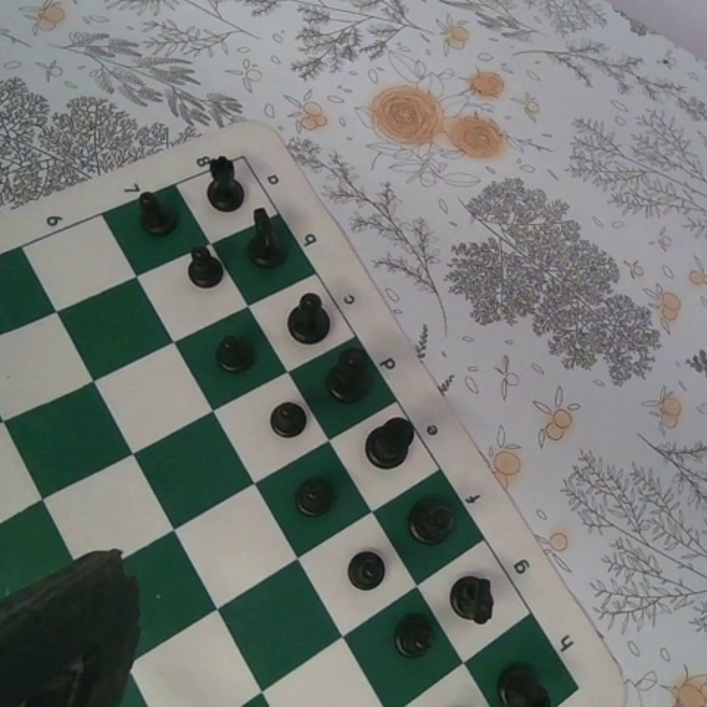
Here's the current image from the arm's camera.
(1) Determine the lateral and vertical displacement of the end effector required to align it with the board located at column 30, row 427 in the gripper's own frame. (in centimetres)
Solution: You'd move 17.2 centimetres to the left and 6.7 centimetres down.
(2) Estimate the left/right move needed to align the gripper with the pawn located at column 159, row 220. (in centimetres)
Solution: Should be 13.3 centimetres to the left.
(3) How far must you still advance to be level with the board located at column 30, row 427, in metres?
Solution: Roughly 0.149 metres ahead of the tips.
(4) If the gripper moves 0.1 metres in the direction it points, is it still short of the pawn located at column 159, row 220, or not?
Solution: Yep.
